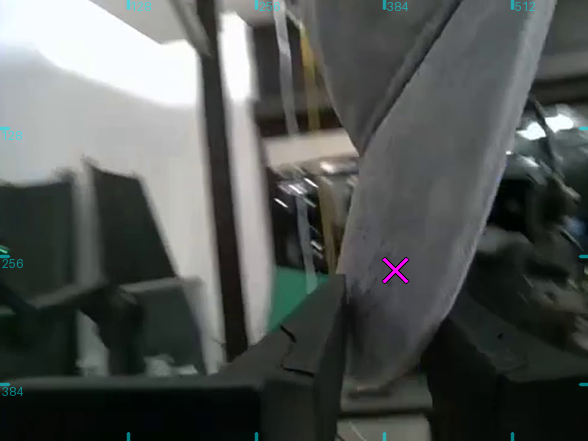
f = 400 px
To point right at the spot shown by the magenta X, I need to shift 0.1 centimeters right and 1.0 centimeters up.
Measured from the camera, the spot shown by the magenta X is 9.7 centimeters away.
